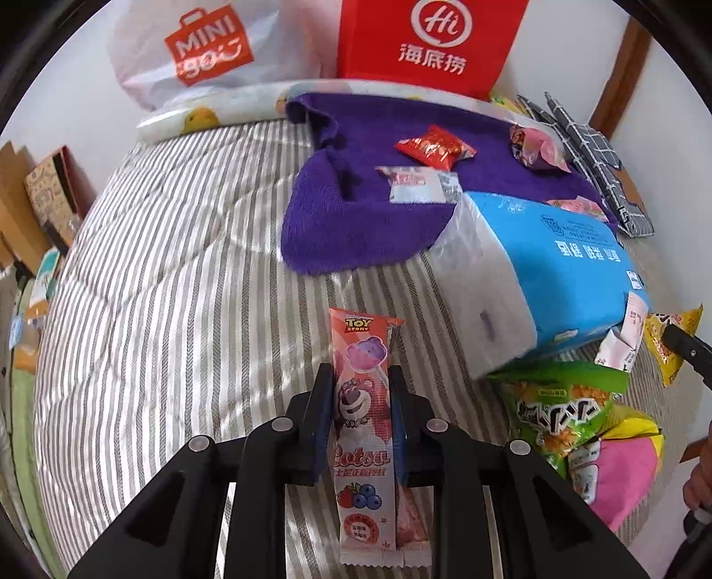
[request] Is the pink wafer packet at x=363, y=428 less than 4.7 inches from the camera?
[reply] Yep.
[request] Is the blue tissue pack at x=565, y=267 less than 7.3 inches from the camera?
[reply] Yep.
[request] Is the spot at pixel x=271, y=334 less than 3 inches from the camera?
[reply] Nope.
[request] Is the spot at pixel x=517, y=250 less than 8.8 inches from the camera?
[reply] Yep.
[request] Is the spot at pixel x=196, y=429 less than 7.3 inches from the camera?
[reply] Yep.
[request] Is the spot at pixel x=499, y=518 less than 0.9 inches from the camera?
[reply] Nope.
